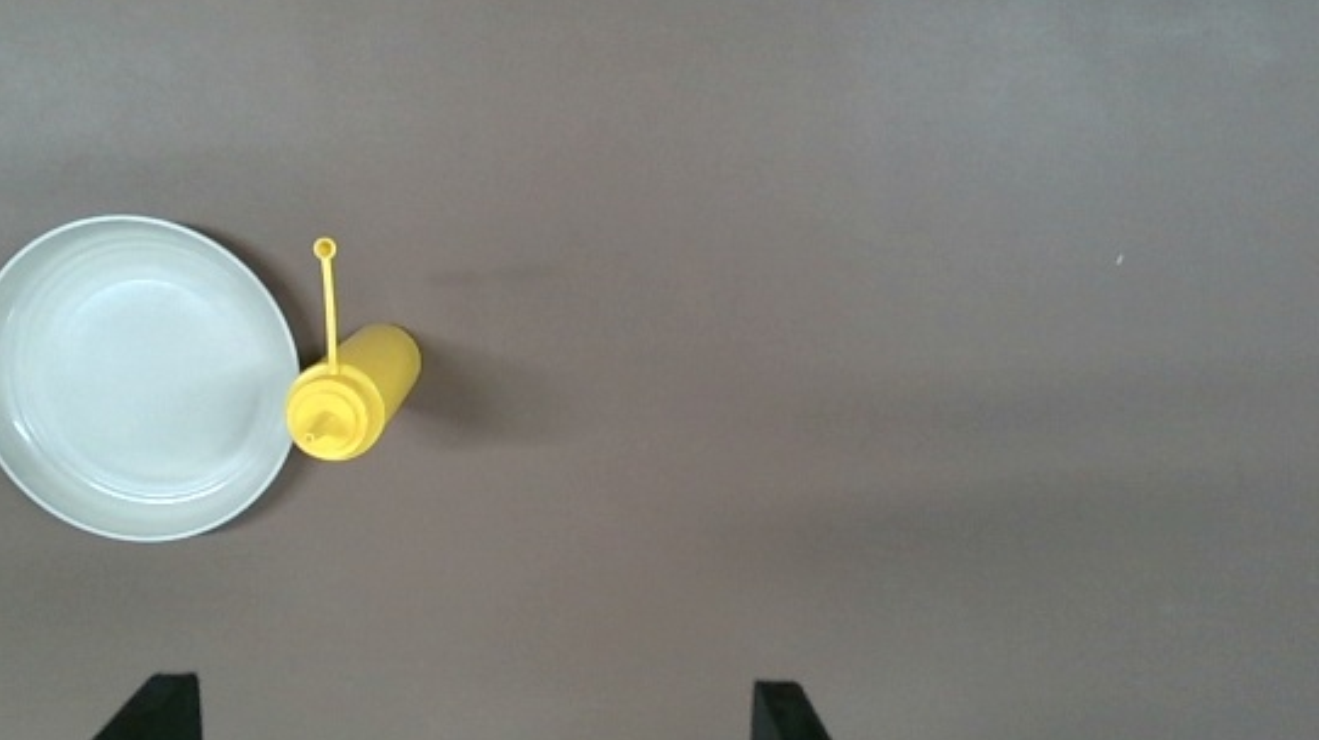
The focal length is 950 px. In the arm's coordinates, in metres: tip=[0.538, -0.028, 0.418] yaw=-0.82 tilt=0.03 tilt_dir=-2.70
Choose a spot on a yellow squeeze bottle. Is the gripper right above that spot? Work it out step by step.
Yellow squeeze bottle: at (341, 402)
Spot straight below the gripper: (528, 359)
Gap right in the image ≈ -0.083 m
Gap up in the image ≈ 0.002 m
Image right, in the arm's axes = (cos(yaw), sin(yaw)) = (cos(-0.82), sin(-0.82)) = (0.682, -0.731)
Image up, in the arm's axes = (-sin(yaw), cos(yaw)) = (0.731, 0.682)
Move = gap right × image right + gap up × image up = -0.083 × (0.682, -0.731) + 0.002 × (0.731, 0.682) = (-0.055, 0.062) m
Target = tip + move = (0.538, -0.028) + (-0.055, 0.062) = (0.483, 0.034) m
Distance to move = √((-0.055)² + 0.062²) = 0.083 m
Lined up (within 0.02 m)? 0.083 ≥ 0.02, so no
